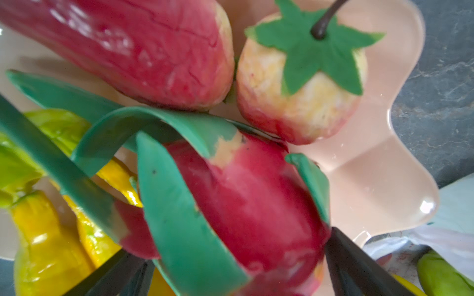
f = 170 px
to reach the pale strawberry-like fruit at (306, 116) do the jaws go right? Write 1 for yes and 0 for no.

1

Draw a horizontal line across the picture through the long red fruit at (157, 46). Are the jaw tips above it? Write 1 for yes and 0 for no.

0

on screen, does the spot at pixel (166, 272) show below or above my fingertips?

below

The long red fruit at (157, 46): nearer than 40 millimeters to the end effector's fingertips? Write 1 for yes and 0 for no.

0

